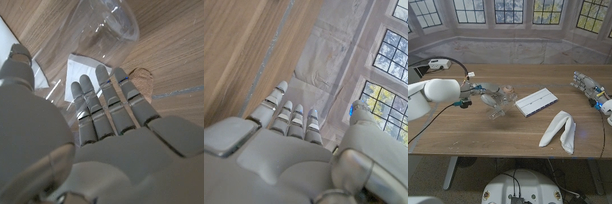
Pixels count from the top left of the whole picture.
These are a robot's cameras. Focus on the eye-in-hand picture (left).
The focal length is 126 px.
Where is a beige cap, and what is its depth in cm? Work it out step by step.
Position in the image: (142, 79)
Edge pixels: (134, 69), (153, 91)
Apparent span = sqrt((153 - 134)**2 + (91 - 69)**2) = 29 px
Actual span ~ 6.5 cm
Depth = focal length * actual span / apparent span = 126 * 6.5 / 29 = 28.2 cm
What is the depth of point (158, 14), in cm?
20.2
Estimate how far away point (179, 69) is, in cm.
28.5
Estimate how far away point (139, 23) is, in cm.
21.8
